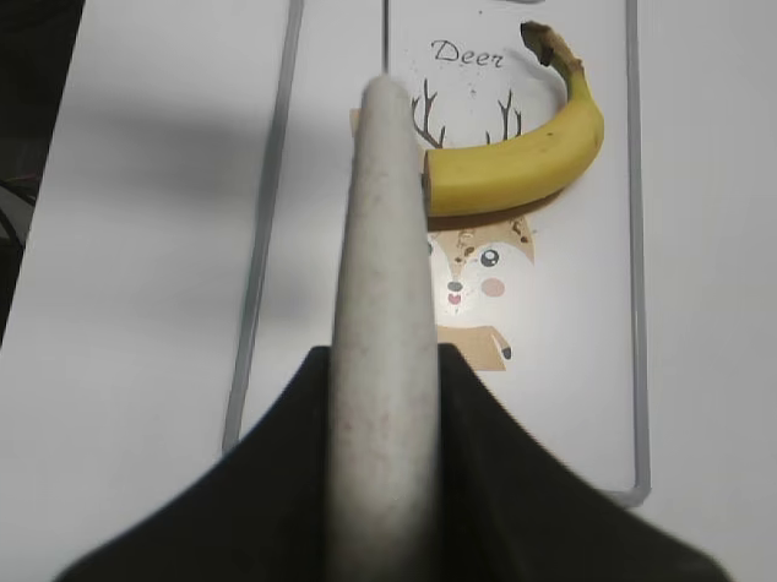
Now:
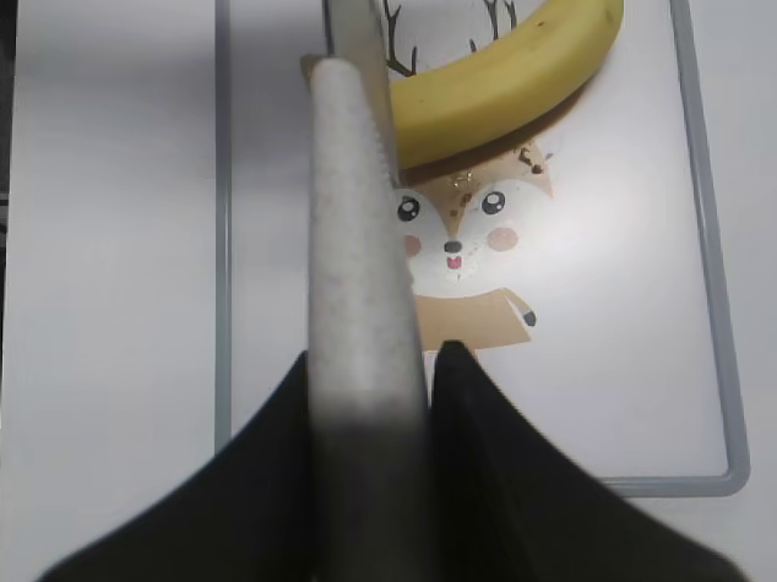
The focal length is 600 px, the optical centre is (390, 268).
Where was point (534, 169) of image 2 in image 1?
[522, 239]
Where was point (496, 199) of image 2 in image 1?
[492, 255]
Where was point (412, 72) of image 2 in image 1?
[439, 146]
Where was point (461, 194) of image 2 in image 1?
[466, 246]
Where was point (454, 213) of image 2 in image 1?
[458, 260]
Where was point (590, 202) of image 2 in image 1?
[560, 272]
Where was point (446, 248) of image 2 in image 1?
[449, 286]
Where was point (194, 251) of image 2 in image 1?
[228, 249]
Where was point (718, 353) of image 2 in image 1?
[637, 399]
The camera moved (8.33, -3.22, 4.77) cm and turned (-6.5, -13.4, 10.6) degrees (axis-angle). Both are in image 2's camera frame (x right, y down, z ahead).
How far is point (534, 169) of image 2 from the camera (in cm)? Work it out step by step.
Match in image 1: (522, 239)
Lens distortion: small
With the camera's turn undone = (522, 239) rotated by (6.5, 13.4, -10.6) degrees = (667, 125)
Shift in x = 667 − 534 = 133 px
Pixels from centre = 667 − 390 = 277 px
Depth = (focal length × move right − pixels from centre × move ahead) / shift = (600 × 8.33 − 277 × 4.77) / 133 = (4998 − 1321.29) / 133 = 3676.71 / 133 = 27.6 cm
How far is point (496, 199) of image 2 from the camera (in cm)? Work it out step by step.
Match in image 1: (492, 255)
Lens distortion: small
With the camera's turn undone = (492, 255) rotated by (6.5, 13.4, -10.6) degrees = (635, 149)
Shift in x = 635 − 496 = 139 px
Pixels from centre = 635 − 390 = 245 px
Depth = (focal length × move right − pixels from centre × move ahead) / shift = (600 × 8.33 − 245 × 4.77) / 139 = (4998 − 1168.65) / 139 = 3829.35 / 139 = 27.5 cm
